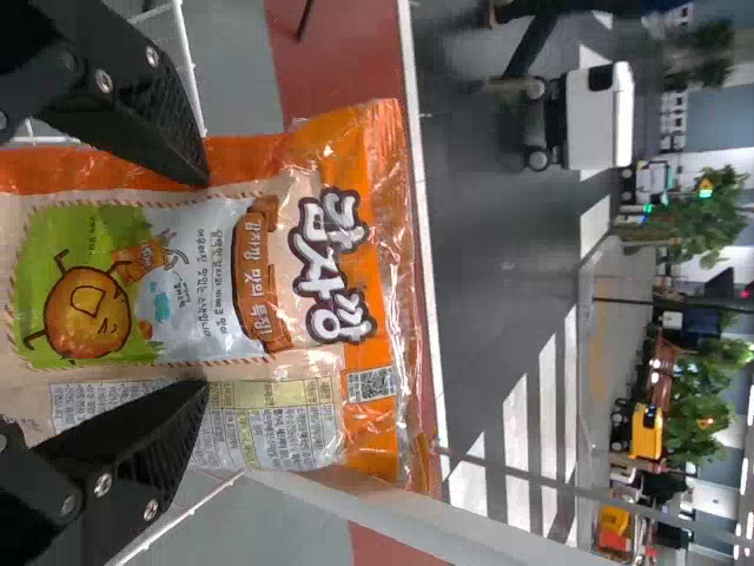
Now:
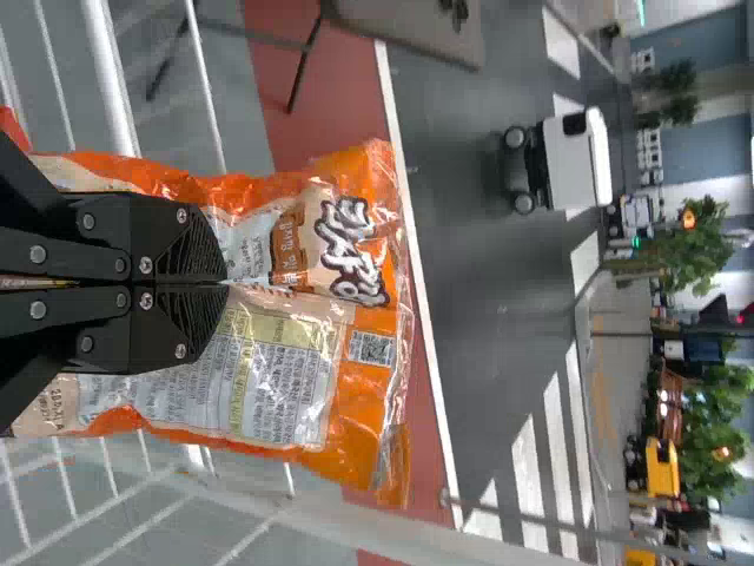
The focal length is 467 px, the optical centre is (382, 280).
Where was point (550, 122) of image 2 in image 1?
[575, 74]
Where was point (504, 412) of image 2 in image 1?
[499, 369]
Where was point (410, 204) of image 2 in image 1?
[421, 152]
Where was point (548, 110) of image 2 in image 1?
[574, 61]
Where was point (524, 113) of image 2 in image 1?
[548, 63]
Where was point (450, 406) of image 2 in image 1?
[446, 360]
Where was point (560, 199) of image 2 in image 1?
[576, 159]
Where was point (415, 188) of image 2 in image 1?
[427, 135]
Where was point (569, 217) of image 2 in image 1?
[583, 178]
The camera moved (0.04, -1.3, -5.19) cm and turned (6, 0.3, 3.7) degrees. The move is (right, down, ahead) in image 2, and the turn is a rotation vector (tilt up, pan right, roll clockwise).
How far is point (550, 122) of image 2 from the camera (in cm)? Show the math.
Match in image 1: (575, 74)
Lens distortion: small
Without the rotation = (575, 74) rotated by (-6, -0.3, -3.7) degrees = (553, 119)
Parallax in x = 553 - 550 = 3 px, too small to triangulate
Depth ≈ 343.0 cm
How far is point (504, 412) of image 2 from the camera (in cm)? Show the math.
Match in image 1: (499, 369)
Lens distortion: small
Without the rotation = (499, 369) rotated by (-6, -0.3, -3.7) degrees = (507, 413)
Parallax in x = 507 - 504 = 3 px, too small to triangulate
Depth ≈ 342.7 cm
